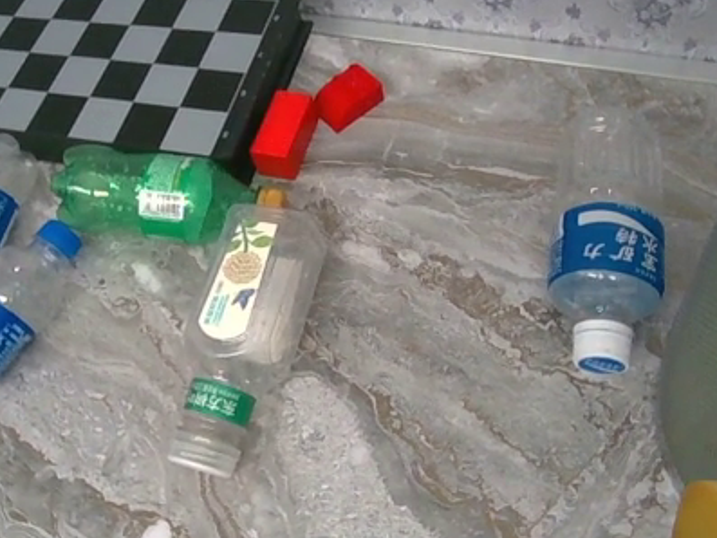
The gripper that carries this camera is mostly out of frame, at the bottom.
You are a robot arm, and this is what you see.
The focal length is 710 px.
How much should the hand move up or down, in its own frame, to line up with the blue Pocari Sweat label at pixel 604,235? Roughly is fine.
3 in down.
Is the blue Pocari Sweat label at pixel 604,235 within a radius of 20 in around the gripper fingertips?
Yes.
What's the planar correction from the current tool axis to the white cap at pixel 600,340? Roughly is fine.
6 in right, 5 in down.
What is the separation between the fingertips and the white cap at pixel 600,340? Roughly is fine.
Approximately 13 in.
